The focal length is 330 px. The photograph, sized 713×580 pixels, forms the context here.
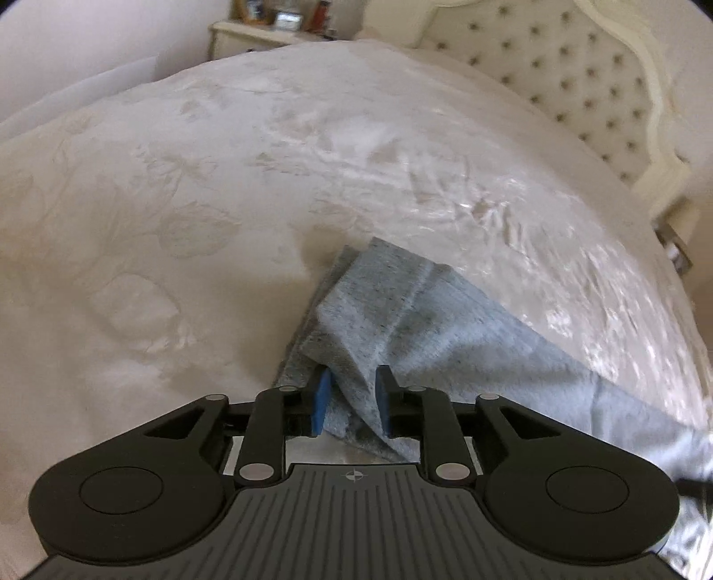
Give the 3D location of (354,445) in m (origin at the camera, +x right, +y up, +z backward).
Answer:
(0.001, -0.072, -0.150)

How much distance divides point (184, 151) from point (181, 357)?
0.618 feet

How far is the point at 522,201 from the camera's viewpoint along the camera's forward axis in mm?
487

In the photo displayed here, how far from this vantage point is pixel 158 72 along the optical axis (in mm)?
857

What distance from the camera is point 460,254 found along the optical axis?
30.7cm

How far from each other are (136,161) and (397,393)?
259mm

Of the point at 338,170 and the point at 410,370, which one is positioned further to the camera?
the point at 338,170

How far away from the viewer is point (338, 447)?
0.148 metres

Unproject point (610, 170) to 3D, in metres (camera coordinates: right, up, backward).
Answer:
(1.214, 0.602, -1.112)

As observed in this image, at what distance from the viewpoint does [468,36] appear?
3.345ft

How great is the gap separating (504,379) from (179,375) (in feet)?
0.647

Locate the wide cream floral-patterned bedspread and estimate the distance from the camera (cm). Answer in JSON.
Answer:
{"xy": [187, 187], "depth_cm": 21.6}

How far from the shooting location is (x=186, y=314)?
16.5 cm

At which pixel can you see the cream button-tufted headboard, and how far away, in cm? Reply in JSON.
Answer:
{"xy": [580, 81], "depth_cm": 95.1}

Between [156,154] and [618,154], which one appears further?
[618,154]

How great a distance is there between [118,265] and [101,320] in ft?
0.124

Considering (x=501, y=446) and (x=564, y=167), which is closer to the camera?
(x=501, y=446)

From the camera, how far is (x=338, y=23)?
1.147 m

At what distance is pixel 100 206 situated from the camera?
0.171 meters

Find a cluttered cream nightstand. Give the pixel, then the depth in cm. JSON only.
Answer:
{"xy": [258, 34], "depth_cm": 96.1}
